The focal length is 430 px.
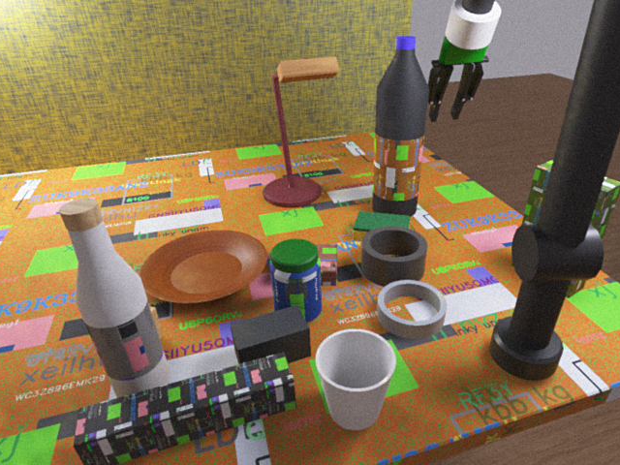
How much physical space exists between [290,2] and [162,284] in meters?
0.739

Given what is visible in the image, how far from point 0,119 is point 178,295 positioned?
2.321 feet

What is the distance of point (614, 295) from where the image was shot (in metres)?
0.589

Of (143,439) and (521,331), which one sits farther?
(521,331)

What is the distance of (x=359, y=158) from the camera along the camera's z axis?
1065 millimetres

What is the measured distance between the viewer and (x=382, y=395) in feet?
1.351

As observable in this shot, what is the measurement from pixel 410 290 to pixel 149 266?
15.59 inches

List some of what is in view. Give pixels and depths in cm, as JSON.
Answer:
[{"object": "bottle", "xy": [399, 133], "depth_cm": 71.2}, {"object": "block", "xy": [272, 336], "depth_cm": 49.3}, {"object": "box", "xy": [183, 411], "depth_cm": 41.8}]

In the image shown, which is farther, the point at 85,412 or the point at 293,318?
the point at 293,318

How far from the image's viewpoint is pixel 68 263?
72.1 cm

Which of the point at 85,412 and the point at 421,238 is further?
the point at 421,238

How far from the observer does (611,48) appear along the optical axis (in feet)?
1.025

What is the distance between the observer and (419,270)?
62.8cm

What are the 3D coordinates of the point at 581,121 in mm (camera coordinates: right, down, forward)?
(229, -93, 345)

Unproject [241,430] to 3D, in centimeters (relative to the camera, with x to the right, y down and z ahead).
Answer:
(-7.0, 20.5, 44.6)

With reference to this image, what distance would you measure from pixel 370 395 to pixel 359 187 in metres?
0.586

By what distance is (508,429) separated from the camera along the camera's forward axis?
443 millimetres

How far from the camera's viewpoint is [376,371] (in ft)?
1.500
